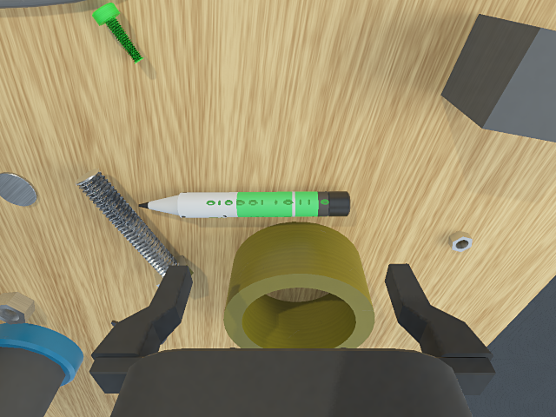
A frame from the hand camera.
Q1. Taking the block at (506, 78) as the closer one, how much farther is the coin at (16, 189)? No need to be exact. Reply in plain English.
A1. I'd say 9 centimeters.

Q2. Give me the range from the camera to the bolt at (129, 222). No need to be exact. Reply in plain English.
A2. The depth is 21 centimeters.

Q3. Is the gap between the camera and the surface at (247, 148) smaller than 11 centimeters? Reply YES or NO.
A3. NO.

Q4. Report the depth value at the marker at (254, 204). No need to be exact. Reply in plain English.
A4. 20 centimeters, roughly.

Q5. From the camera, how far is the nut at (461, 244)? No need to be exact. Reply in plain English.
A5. Roughly 23 centimeters from the viewpoint.

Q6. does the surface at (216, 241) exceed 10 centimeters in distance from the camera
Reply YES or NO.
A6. YES.

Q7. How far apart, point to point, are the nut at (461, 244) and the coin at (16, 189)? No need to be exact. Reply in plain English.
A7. My estimate is 30 centimeters.

